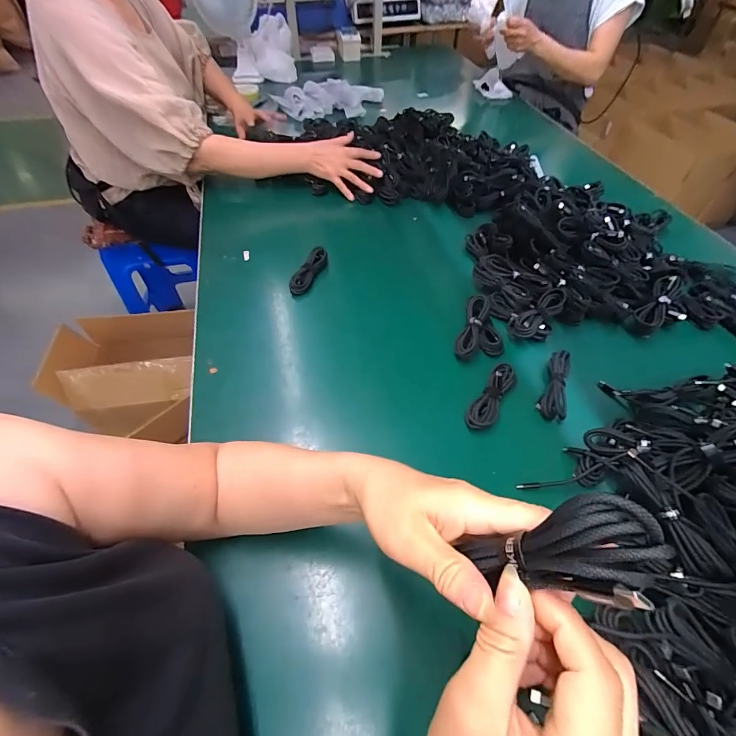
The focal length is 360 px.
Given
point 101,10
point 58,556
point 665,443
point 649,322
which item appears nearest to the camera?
point 58,556

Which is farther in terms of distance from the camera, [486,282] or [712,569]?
[486,282]

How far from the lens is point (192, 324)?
1.11m

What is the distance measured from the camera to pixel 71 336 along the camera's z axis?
1062 mm

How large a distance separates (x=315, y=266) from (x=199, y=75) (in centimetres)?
82.4

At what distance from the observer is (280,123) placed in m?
0.99

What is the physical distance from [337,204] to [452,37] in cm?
151.5

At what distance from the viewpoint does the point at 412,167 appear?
34.45 inches

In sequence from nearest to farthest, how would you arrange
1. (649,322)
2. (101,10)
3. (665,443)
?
(665,443), (649,322), (101,10)

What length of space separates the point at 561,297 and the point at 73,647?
651 mm

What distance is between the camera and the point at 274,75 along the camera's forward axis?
1328mm

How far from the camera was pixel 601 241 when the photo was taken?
0.61m

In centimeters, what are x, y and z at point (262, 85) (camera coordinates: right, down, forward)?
(-36.0, -96.2, 124.4)

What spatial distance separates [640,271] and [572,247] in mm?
117

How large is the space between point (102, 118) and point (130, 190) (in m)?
0.21

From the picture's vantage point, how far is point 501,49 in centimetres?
116.1

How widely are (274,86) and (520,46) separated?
0.79 m

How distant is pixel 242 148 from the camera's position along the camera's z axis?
773mm

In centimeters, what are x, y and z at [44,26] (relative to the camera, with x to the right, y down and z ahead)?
(-59.3, -62.7, 66.9)

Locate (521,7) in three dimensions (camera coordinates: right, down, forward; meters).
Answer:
(0.534, -1.251, 1.265)

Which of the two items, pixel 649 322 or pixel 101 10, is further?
pixel 101 10

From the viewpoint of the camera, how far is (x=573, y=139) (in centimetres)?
116.4

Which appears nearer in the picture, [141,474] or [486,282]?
[141,474]
